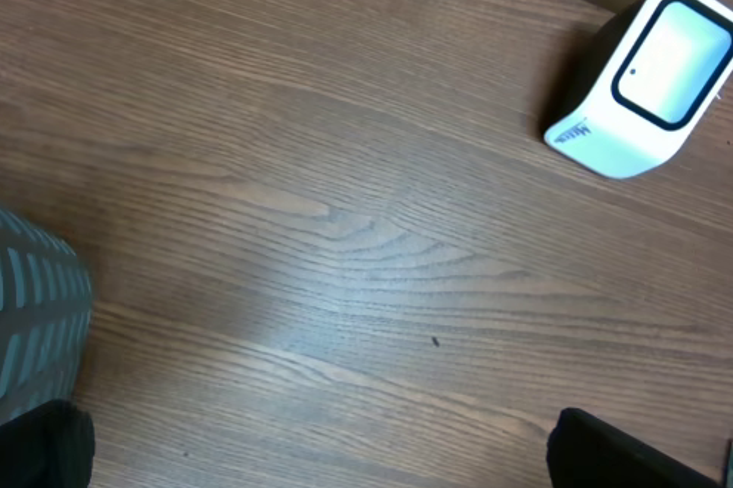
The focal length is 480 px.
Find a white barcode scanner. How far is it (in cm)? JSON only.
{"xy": [665, 51], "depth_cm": 35.6}
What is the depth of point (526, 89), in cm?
42.8
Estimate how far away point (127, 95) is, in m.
0.375
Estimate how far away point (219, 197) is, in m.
0.383
